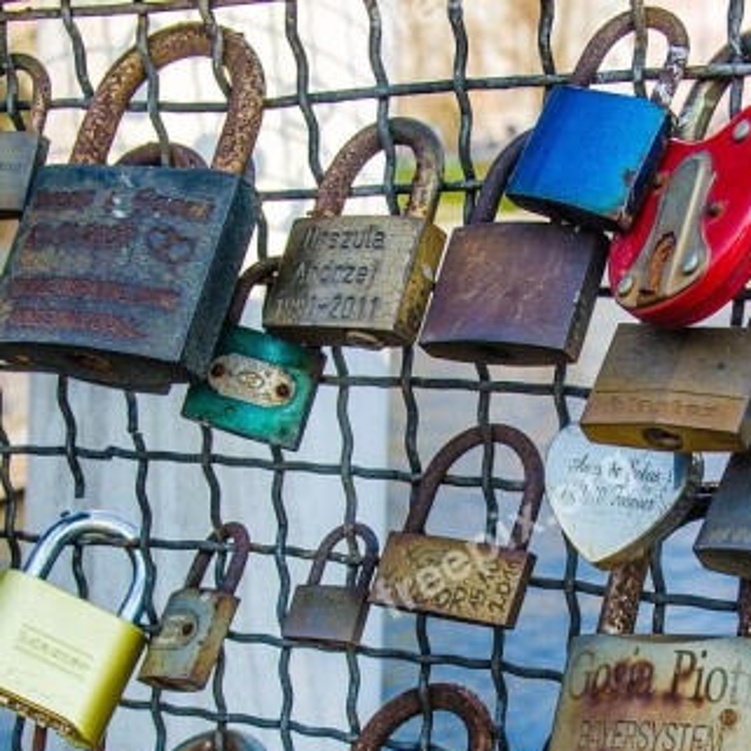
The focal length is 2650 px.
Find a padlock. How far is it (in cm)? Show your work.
Pixel: (134, 237)
Edges: (69, 373), (232, 31)
Span in the image = √((232 - 69)² + (373 - 31)²) = 379 px
Real span ≈ 11.5 cm
Depth = focal length · real span / span in the image = 2650 · 11.5 / 379 = 80.4 cm
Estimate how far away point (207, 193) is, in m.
0.798
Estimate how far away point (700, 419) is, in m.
0.712
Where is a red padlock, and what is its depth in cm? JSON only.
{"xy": [714, 197], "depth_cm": 71.6}
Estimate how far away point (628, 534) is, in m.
0.745
